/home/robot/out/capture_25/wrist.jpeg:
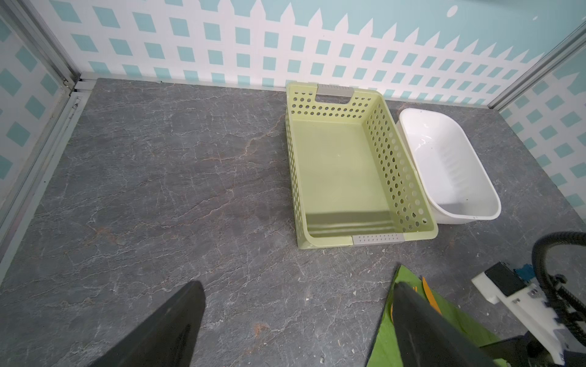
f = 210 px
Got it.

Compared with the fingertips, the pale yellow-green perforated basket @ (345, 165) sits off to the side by 10.7 cm right.
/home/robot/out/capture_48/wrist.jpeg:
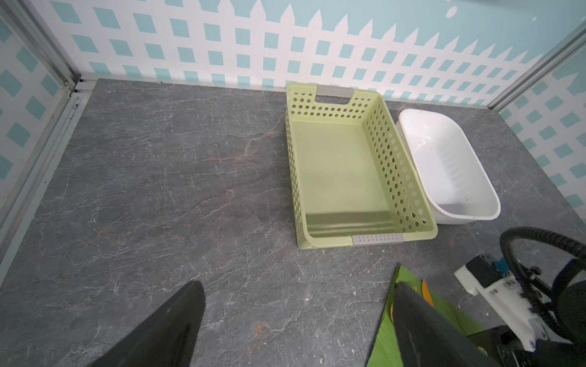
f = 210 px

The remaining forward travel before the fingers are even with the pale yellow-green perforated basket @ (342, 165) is 33.2 cm.
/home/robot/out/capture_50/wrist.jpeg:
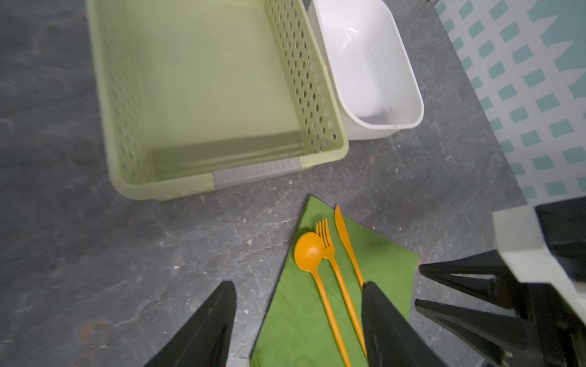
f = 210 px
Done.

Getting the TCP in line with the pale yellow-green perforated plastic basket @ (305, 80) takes 1.4 cm right and 7.3 cm up.
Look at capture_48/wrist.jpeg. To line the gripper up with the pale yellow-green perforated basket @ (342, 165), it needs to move 10.1 cm right.
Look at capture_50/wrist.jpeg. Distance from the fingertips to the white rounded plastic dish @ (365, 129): 24.4 cm.
